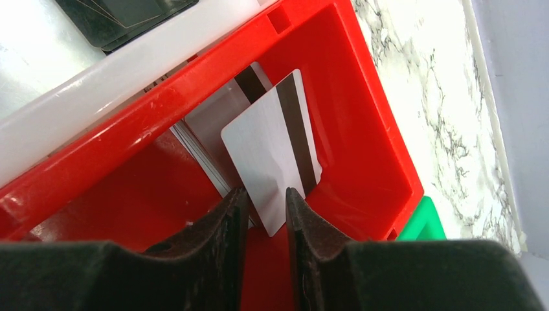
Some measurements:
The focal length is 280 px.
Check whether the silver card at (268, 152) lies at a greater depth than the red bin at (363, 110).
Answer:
yes
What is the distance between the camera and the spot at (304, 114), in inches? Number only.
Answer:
6.1
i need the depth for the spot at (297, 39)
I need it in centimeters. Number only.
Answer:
12.7
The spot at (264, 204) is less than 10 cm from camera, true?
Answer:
no
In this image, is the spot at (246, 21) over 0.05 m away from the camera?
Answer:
yes
